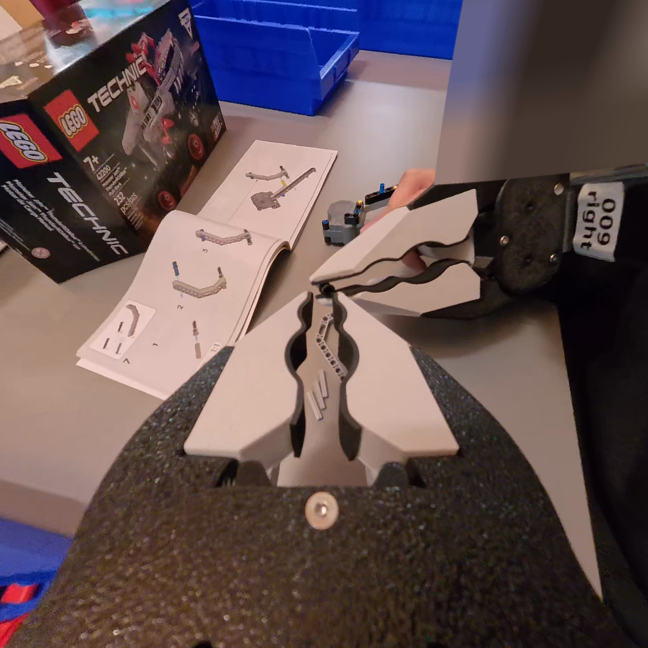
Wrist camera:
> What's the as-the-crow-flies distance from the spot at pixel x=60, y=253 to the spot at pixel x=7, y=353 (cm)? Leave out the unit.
10.0
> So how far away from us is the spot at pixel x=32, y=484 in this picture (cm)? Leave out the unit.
19.2
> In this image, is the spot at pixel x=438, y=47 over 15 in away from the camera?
Yes
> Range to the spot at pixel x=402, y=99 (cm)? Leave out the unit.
47.3
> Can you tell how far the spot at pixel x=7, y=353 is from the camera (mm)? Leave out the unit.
241
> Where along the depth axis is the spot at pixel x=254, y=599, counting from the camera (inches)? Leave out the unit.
1.6
